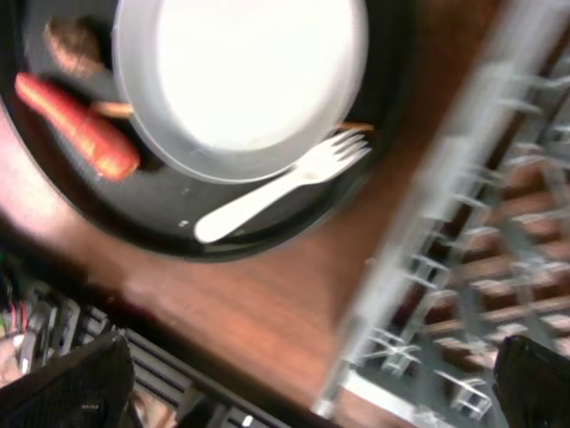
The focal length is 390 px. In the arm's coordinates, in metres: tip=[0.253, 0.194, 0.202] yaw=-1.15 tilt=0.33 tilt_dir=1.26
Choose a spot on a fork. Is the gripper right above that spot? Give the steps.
Fork: at (338, 152)
Where the gripper would land: (384, 202)
Gap right in the picture ≈ -0.032 m
Gap up in the picture ≈ 0.038 m
Picture right, in the arm's axes = (cos(yaw), sin(yaw)) = (cos(-1.15), sin(-1.15)) = (0.408, -0.913)
Picture up, in the arm's axes = (-sin(yaw), cos(yaw)) = (0.913, 0.408)
Move = gap right × picture right + gap up × picture up = -0.032 × (0.408, -0.913) + 0.038 × (0.913, 0.408) = (0.022, 0.045) m
New position = tip + move = (0.253, 0.194) + (0.022, 0.045) = (0.275, 0.239) m
Distance to move = √(0.022² + 0.045²) = 0.050 m
Lined up (within 0.02 m)? 0.050 ≥ 0.02, so no
